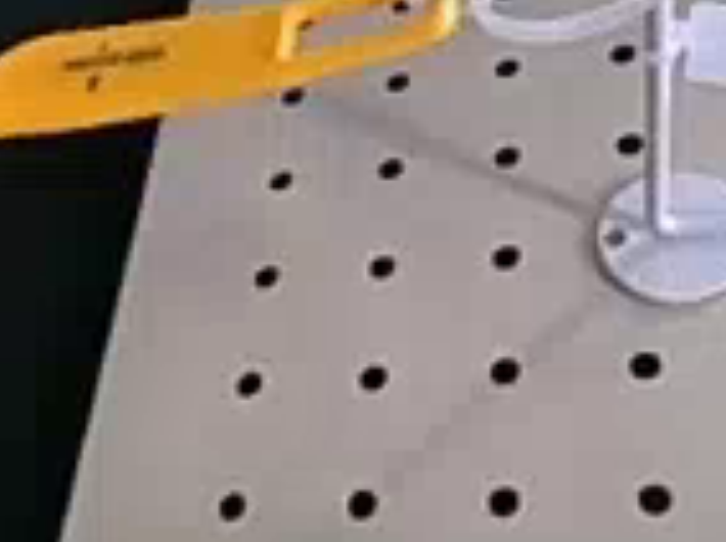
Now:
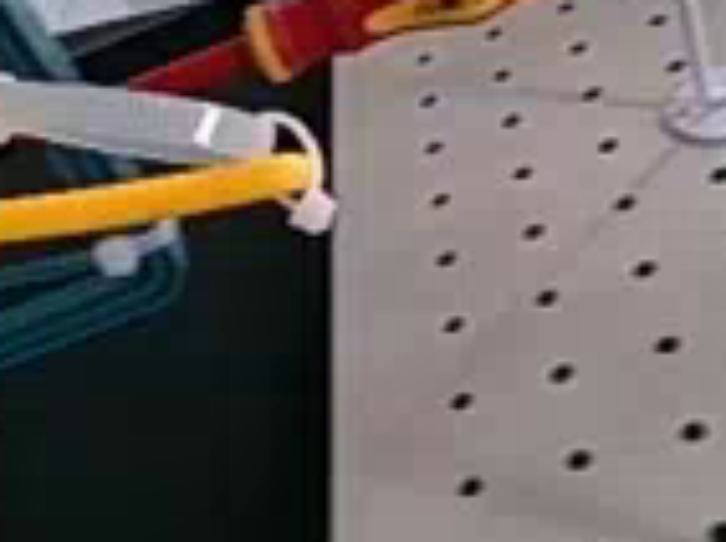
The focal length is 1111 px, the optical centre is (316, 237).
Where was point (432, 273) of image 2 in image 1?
out of view
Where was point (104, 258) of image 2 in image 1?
out of view
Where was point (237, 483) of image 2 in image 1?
hidden
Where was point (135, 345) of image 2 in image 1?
out of view
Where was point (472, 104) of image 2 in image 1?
out of view
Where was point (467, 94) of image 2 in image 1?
out of view
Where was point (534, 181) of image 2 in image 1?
out of view
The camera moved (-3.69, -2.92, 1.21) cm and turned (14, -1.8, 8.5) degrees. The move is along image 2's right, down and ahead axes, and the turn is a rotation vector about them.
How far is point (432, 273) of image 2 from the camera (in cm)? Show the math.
Match in image 1: out of view, so can't triangulate
Estimated depth ≈ 35.1 cm
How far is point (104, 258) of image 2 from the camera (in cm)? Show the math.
Match in image 1: out of view, so can't triangulate
Estimated depth ≈ 23.9 cm
